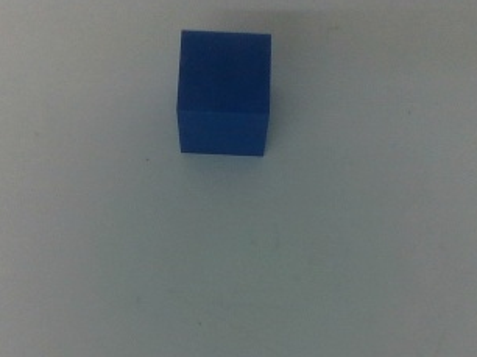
Any idea how wide the blue cube is (millimetres)?
=> Approx. 48mm.
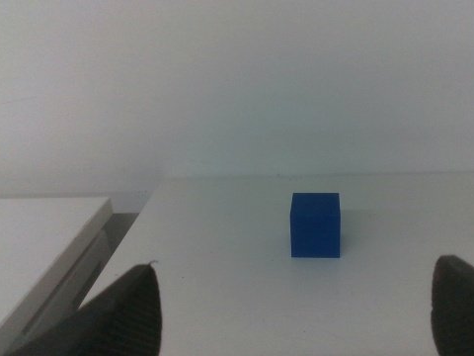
Any idea how wide the dark-blue cube is (millimetres)?
=> Approx. 48mm.
